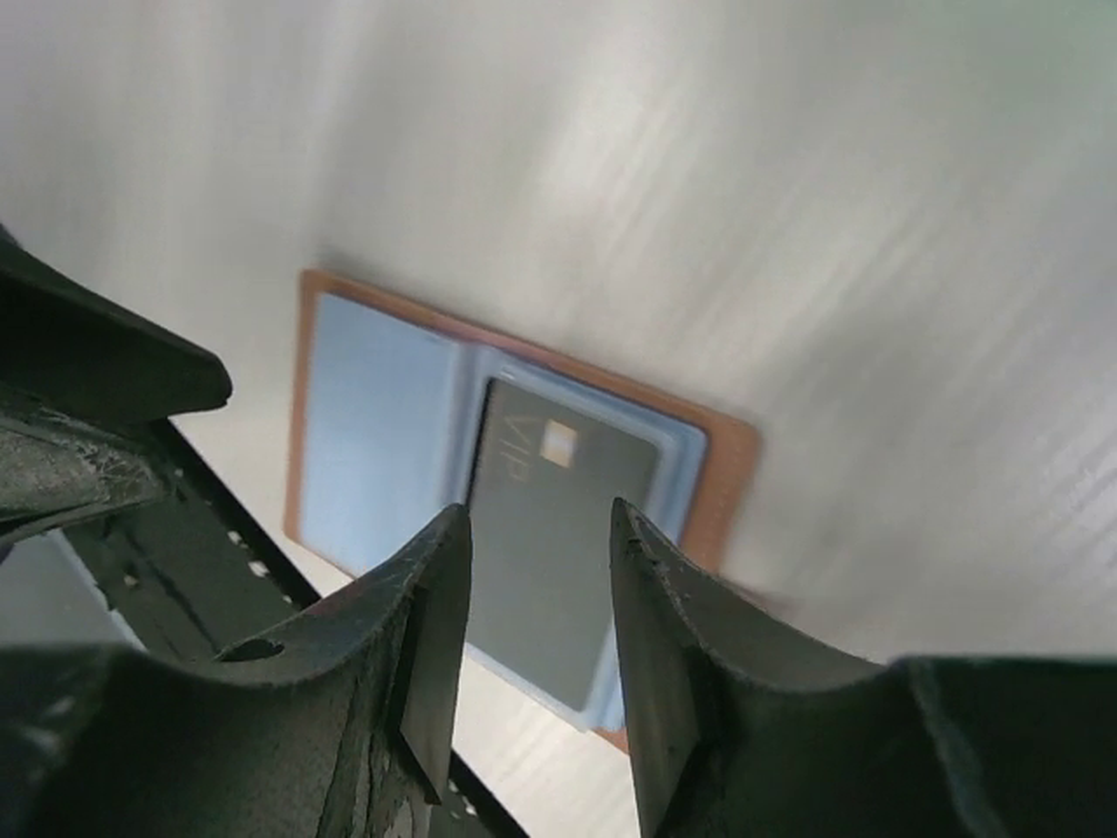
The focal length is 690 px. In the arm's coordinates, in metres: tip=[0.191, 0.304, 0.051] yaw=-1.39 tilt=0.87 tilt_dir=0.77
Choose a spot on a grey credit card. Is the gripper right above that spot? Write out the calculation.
Grey credit card: at (552, 467)
Going straight down, the gripper lands at: (609, 485)
Gap right in the picture: about -0.018 m
Gap up in the picture: about 0.003 m
Picture right, in the arm's axes = (cos(yaw), sin(yaw)) = (cos(-1.39), sin(-1.39)) = (0.180, -0.984)
Picture up, in the arm's axes = (-sin(yaw), cos(yaw)) = (0.984, 0.180)
Move = gap right * picture right + gap up * picture up = -0.018 * (0.180, -0.984) + 0.003 * (0.984, 0.180) = (0.000, 0.018) m
Goal = tip + move = (0.191, 0.304) + (0.000, 0.018) = (0.191, 0.322) m
Length of the move = sqrt(0.000^2 + 0.018^2) = 0.018 m
Lined up (within 0.02 m)? 0.018 < 0.02, so yes
